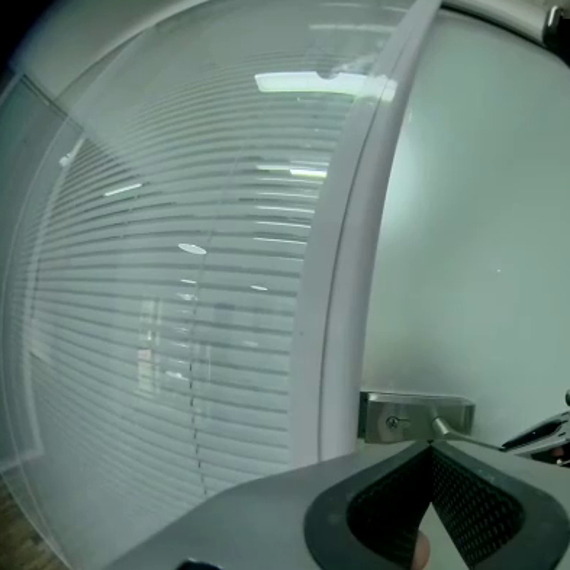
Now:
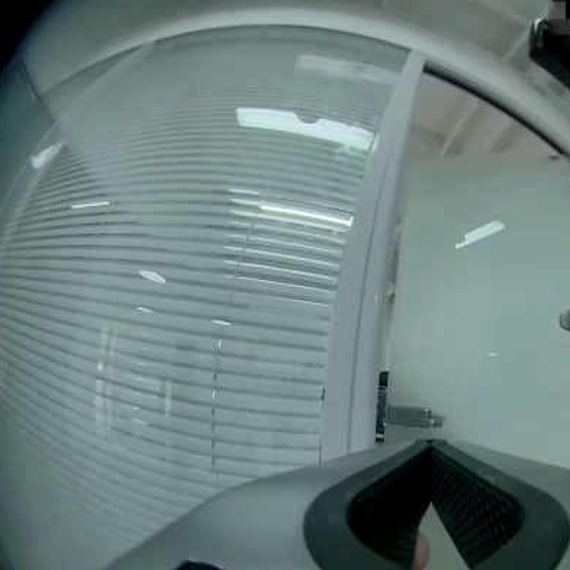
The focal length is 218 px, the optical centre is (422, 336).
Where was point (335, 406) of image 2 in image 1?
[303, 359]
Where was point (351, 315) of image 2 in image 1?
[328, 238]
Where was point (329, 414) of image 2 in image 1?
[295, 368]
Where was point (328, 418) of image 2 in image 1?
[294, 373]
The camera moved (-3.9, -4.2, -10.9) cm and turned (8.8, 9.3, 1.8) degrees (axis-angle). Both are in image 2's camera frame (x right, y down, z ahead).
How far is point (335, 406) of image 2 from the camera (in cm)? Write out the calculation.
Match in image 1: (303, 359)
Lens distortion: too large to triangulate
Depth by eye ≈ 30.8 cm
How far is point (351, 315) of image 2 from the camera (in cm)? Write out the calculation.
Match in image 1: (328, 238)
Lens distortion: too large to triangulate
Depth by eye ≈ 33.6 cm
